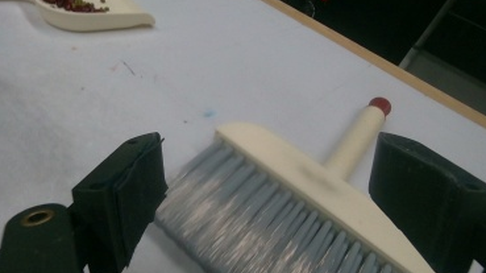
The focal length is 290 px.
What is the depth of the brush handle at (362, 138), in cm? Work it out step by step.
Actual span ≈ 2.1 cm
Edges: (348, 129), (370, 144)
Apparent span = √((370 - 348)² + (144 - 129)²) = 27 px
Distance from the camera = focal length × actual span / apparent span = 290 × 2.1 / 27 = 22.6 cm
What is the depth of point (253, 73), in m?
0.30
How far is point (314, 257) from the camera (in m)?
0.15
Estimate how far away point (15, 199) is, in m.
0.15
